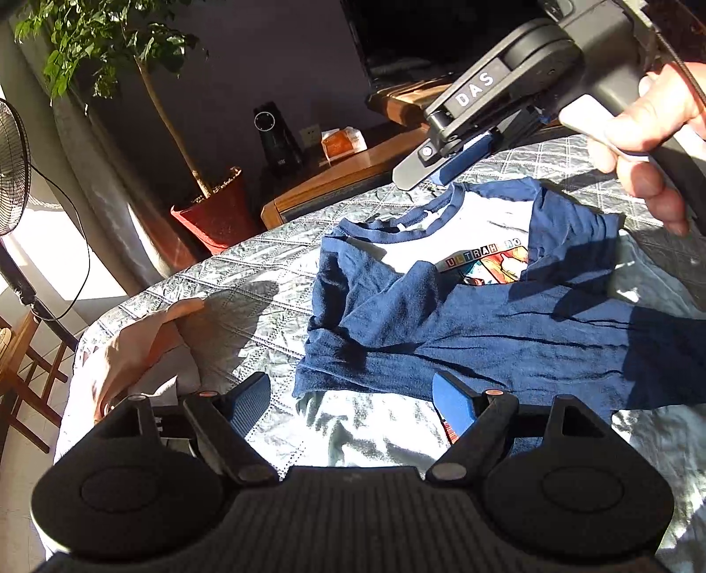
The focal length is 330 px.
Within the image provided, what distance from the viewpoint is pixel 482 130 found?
13.9 centimetres

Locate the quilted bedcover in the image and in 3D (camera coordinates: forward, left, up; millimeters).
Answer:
(247, 282), at (397, 130, 22)

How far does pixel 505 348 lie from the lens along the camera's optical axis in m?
0.228

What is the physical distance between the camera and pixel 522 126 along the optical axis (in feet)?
0.489

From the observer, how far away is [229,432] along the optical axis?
0.075 meters

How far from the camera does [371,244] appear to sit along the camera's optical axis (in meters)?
0.374

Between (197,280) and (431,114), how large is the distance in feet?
1.387

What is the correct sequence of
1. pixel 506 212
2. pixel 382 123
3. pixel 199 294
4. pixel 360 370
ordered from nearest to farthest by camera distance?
pixel 360 370
pixel 506 212
pixel 199 294
pixel 382 123

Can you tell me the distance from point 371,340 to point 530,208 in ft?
0.826

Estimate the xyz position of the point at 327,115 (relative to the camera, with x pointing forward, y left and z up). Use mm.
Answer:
(1080, 89, 681)

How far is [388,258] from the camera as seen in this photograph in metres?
0.356

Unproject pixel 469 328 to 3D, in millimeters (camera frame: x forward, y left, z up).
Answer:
(256, -96, -23)

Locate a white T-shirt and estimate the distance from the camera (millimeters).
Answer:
[467,229], 344 millimeters

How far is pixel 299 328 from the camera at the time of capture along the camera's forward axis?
0.327 metres

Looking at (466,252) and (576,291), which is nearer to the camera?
(576,291)

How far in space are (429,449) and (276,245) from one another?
0.339 meters

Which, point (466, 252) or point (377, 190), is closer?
point (466, 252)

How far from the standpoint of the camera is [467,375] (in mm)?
227

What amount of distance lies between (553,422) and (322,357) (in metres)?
0.208
